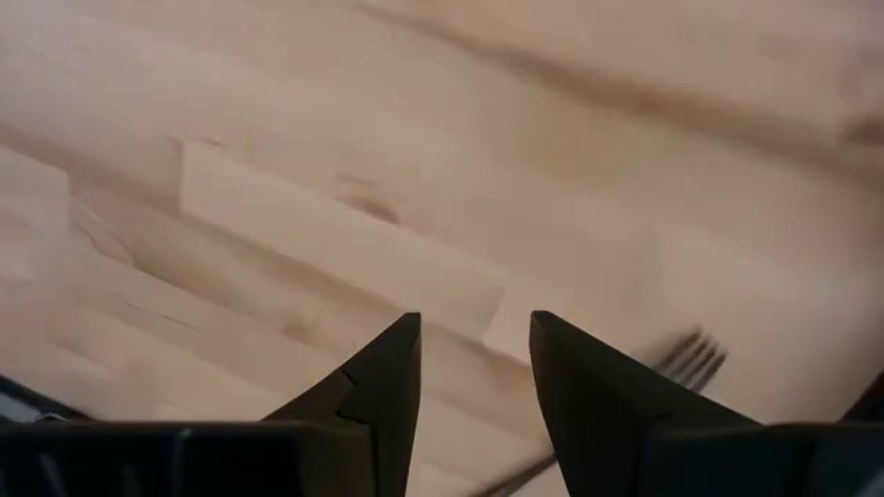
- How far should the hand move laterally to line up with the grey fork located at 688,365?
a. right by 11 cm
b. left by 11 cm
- a
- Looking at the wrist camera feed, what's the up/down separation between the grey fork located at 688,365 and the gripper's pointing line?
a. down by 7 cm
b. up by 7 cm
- a
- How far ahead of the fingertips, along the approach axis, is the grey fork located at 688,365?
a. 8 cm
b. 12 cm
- a
